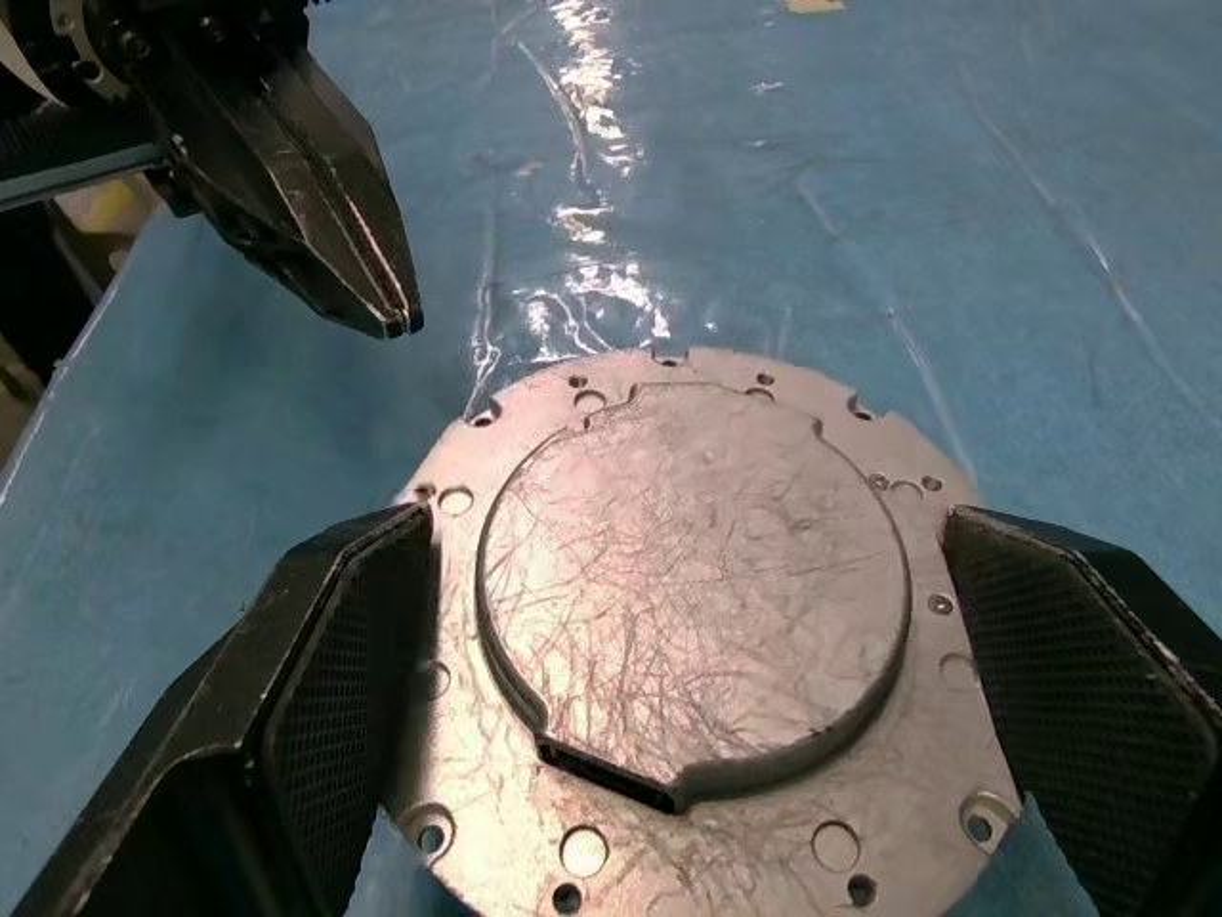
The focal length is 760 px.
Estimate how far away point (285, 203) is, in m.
0.120
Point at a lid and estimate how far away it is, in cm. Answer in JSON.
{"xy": [694, 629], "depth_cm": 8.5}
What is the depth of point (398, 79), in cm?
31.9
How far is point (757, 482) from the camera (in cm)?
9.8
